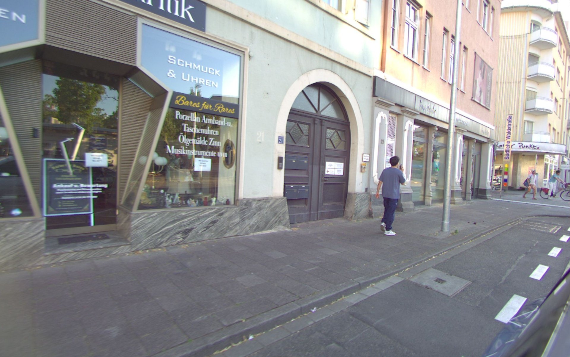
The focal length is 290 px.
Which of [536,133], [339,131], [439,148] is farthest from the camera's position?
[536,133]

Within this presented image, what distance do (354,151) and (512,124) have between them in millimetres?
23581

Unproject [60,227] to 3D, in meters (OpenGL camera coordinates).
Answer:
(-3.28, -0.74, -4.39)

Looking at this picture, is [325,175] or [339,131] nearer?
[325,175]

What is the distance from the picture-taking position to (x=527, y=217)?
970 centimetres

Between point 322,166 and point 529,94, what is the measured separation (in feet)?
106

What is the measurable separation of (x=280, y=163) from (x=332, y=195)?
223cm

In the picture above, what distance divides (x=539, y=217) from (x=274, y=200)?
9.64m

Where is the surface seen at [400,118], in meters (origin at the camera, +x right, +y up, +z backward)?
(3.83, 1.74, -9.51)

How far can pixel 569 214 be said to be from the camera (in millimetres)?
11207

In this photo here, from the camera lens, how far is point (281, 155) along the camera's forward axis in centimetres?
615

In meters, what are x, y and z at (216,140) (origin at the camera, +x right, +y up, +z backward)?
(-1.09, 0.56, -5.00)

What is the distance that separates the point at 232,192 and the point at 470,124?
1245cm

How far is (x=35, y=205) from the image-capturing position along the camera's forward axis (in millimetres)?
3557

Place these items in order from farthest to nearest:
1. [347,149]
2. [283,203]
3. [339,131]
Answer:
[339,131], [347,149], [283,203]

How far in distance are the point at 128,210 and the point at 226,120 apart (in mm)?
2052

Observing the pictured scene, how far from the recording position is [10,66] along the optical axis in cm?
388

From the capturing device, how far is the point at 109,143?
4.77 m

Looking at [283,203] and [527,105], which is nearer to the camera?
[283,203]

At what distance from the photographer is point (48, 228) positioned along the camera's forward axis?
4.30 metres

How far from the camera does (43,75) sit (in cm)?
411

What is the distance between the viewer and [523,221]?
8918mm

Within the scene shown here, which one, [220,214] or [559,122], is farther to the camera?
[559,122]
